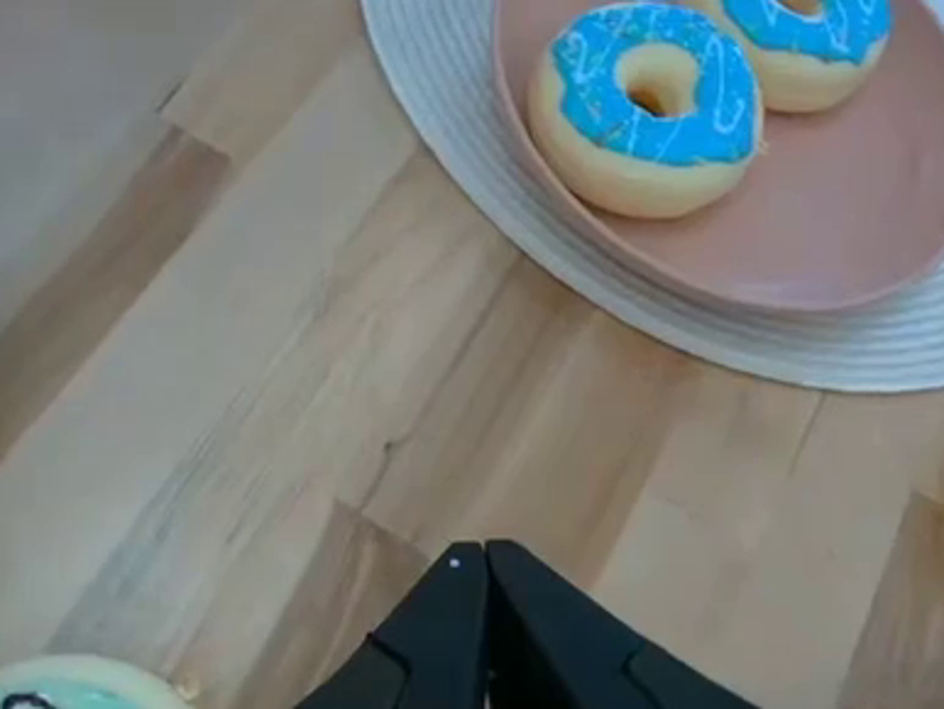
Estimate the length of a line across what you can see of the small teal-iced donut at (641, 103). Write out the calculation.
Real span ≈ 8.2 cm
Opposite edges: (529, 110), (761, 110)
Span in the image = 761 - 529 = 232 px
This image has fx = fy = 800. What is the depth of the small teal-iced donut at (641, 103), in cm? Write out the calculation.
Distance = focal length * real span / span in the image = 800 * 8.2 / 232 = 28.3 cm
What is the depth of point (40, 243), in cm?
25.7
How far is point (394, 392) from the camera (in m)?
0.261
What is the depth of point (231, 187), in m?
0.275
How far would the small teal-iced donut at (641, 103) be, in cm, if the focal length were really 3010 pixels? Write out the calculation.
Distance = focal length * real span / span in the image = 3010 * 8.2 / 232 = 106.4 cm
